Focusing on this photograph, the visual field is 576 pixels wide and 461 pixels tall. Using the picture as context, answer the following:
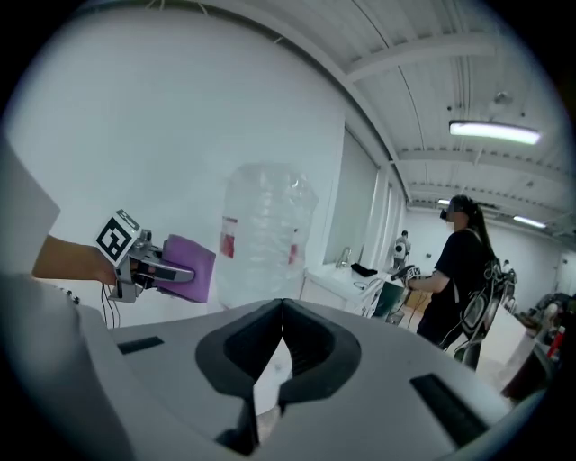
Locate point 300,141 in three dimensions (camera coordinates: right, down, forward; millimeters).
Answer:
(89, -647, 894)

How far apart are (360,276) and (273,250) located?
140.9 centimetres

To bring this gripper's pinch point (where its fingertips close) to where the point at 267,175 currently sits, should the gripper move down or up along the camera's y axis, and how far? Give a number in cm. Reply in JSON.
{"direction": "up", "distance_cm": 18.7}

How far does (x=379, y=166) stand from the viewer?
2111mm

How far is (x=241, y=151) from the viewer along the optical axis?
2.242ft

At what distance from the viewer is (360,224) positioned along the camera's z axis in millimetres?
1903

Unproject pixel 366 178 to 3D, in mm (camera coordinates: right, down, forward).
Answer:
(1230, -801, 1879)

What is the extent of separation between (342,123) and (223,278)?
1651 mm

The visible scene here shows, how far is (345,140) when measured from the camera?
1413 mm

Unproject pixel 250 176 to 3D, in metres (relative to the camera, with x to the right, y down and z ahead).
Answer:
(-0.094, -0.133, 0.322)

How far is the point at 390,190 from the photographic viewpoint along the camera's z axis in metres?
2.539

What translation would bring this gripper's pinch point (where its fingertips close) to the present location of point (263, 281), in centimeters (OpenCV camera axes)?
(-5.5, 7.7, 22.1)

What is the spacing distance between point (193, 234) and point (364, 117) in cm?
225.1

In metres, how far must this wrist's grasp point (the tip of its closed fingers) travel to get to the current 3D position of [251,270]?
0.230

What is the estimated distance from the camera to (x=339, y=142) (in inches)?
45.56

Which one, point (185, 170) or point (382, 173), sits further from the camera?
point (382, 173)

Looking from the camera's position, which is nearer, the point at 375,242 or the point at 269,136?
the point at 269,136

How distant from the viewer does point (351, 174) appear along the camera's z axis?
156.6 cm

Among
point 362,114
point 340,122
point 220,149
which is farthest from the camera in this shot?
point 362,114

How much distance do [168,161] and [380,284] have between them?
6.088 feet

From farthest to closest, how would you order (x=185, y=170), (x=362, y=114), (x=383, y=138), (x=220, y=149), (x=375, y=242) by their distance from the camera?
(x=375, y=242) > (x=383, y=138) > (x=362, y=114) > (x=220, y=149) > (x=185, y=170)

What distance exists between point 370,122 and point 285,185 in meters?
2.092

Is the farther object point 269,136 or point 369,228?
point 369,228

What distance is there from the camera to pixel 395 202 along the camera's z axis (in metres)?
2.770

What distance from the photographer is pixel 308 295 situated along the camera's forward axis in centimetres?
105.5

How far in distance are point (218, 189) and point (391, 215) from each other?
3.433 metres

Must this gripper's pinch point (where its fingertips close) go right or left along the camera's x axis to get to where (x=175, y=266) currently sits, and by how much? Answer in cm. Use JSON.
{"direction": "left", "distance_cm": 20.6}
